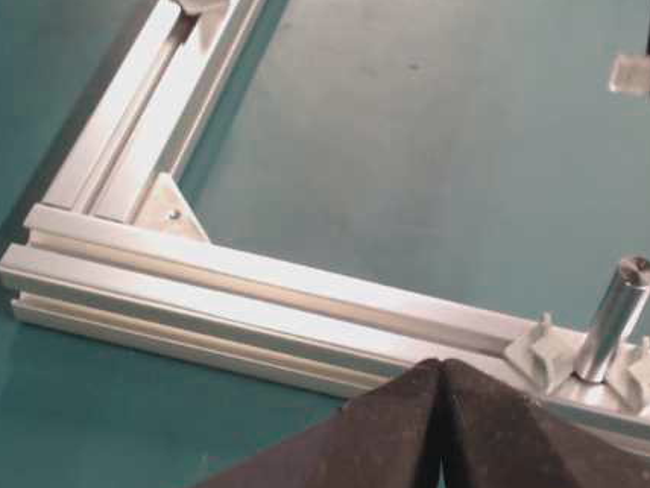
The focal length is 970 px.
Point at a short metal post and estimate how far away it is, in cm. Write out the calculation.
Location: (634, 278)
Endpoints: (597, 310), (632, 328)
Span in the image = √((632 - 597)² + (328 - 310)²) = 39 px
Real span ≈ 1.2 cm
Distance from the camera = focal length × real span / span in the image = 970 × 1.2 / 39 = 29.8 cm
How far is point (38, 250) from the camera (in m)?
0.323
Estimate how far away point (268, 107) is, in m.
0.411
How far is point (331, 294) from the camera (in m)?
0.329
